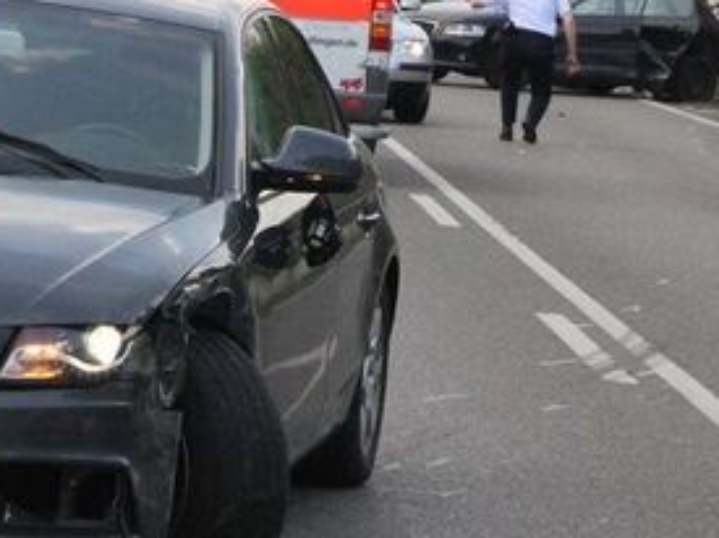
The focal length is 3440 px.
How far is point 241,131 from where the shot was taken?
8587 mm

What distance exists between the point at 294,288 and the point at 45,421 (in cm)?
150

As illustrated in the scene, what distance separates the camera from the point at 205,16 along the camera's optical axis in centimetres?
900

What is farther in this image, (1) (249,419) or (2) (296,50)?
(2) (296,50)

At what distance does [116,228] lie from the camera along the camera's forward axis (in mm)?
7838

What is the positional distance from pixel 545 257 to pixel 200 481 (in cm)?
1103

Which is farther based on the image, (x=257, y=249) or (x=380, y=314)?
(x=380, y=314)

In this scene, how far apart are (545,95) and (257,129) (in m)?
20.2

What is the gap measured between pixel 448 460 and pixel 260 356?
2.47m

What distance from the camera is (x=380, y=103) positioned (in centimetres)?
2282

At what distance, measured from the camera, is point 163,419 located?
7.58 m

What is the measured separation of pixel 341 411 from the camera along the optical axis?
954 cm

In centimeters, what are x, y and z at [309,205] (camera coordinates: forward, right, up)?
(906, -13, 17)

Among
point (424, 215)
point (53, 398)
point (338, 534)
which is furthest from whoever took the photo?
point (424, 215)

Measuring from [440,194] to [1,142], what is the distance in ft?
48.8

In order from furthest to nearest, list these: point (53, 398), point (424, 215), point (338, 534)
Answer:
point (424, 215) → point (338, 534) → point (53, 398)

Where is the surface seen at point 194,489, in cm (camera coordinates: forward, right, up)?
(786, -38, -51)

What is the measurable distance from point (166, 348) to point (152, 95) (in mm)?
1223

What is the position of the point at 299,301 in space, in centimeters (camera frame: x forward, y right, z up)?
(874, -15, -8)

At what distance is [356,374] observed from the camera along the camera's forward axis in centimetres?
967

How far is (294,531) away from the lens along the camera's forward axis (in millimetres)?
9014

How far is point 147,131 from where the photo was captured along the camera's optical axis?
336 inches

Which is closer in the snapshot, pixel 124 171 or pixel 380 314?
pixel 124 171
